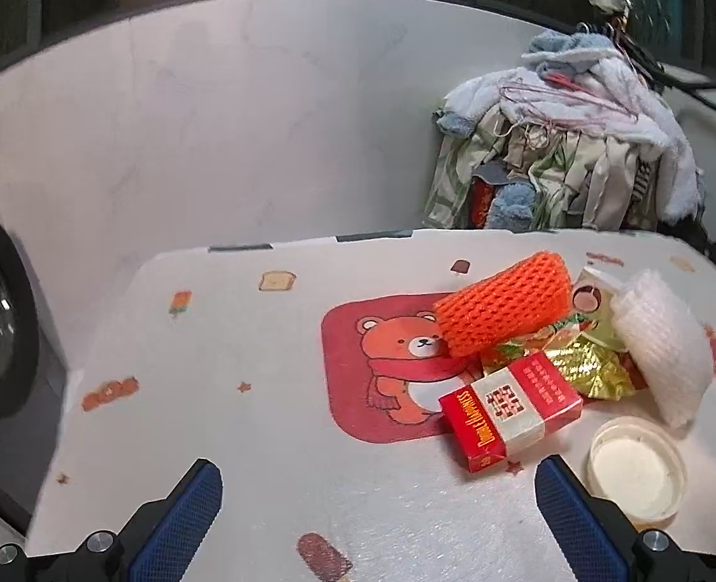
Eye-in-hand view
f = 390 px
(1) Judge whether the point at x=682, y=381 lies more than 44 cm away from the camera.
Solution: Nope.
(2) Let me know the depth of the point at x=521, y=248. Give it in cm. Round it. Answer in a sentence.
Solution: The depth is 52 cm.
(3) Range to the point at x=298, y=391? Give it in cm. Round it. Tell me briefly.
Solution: Roughly 30 cm from the viewpoint.
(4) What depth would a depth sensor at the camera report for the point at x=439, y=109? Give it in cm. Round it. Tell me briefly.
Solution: Close to 115 cm.
